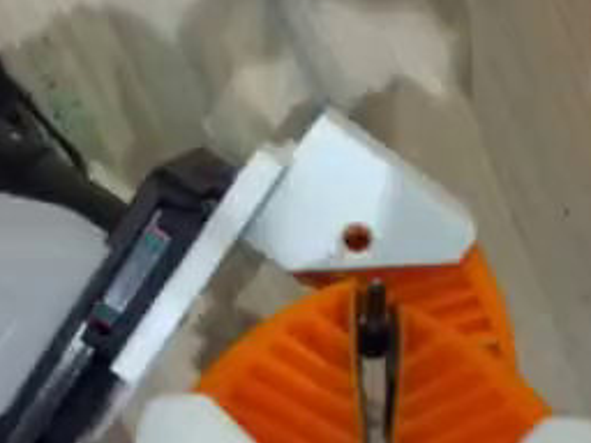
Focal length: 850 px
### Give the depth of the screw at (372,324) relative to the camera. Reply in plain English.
In camera coordinates, the screw at (372,324) has a depth of 181 mm.

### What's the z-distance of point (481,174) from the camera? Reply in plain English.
The camera sees point (481,174) at a depth of 386 mm.

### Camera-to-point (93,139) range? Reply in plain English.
Looking through the camera, point (93,139) is about 419 mm away.

